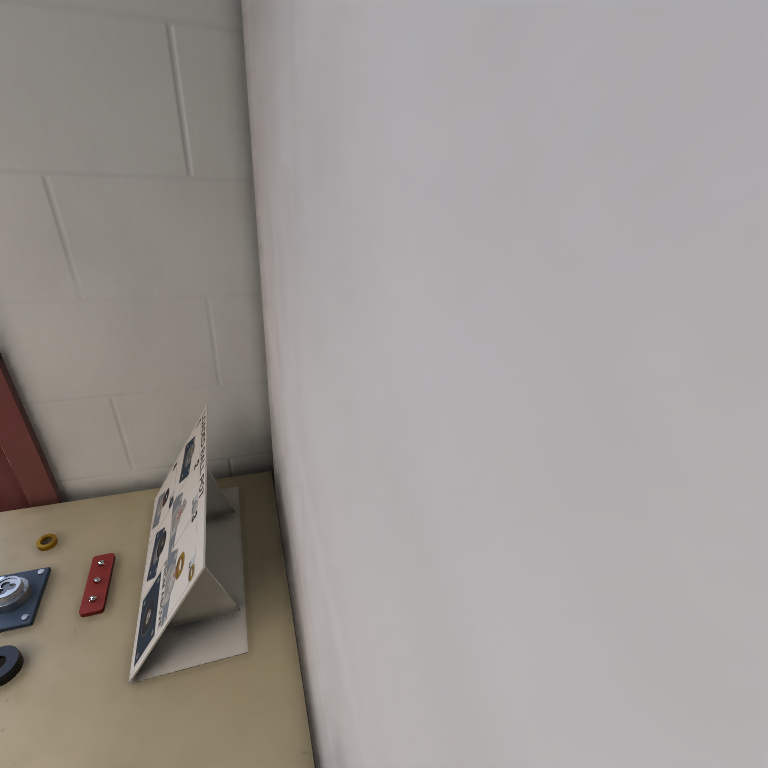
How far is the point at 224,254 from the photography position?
2.928 feet

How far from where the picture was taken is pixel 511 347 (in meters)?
0.091

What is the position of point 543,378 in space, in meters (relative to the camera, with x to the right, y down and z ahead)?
(0.030, -0.001, 0.083)

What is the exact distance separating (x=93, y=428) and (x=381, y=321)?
107.0 cm

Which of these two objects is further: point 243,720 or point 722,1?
point 243,720

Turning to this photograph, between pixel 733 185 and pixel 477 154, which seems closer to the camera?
pixel 733 185

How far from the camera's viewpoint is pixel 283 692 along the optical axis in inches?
29.75

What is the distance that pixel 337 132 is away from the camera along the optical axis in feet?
0.685

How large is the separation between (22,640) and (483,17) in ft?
3.620

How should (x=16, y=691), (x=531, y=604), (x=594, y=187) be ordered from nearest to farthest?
(x=594, y=187) → (x=531, y=604) → (x=16, y=691)

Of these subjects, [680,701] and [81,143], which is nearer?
[680,701]

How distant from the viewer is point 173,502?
92.0 centimetres

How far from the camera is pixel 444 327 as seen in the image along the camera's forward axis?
0.394 ft

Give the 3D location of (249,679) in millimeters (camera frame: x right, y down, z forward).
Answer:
(-233, 512, 768)

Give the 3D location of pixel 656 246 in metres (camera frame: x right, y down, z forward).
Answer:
(0.036, -0.018, 0.058)

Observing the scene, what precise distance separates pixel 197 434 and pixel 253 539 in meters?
0.271

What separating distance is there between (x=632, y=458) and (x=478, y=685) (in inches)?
3.63

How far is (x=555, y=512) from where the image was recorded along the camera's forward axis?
0.272 feet

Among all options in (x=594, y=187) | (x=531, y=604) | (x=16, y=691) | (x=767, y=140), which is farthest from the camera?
(x=16, y=691)

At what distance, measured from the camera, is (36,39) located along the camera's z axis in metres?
0.653

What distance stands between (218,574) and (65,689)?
285mm

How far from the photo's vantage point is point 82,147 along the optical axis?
73.5 cm

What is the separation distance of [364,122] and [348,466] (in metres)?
0.174
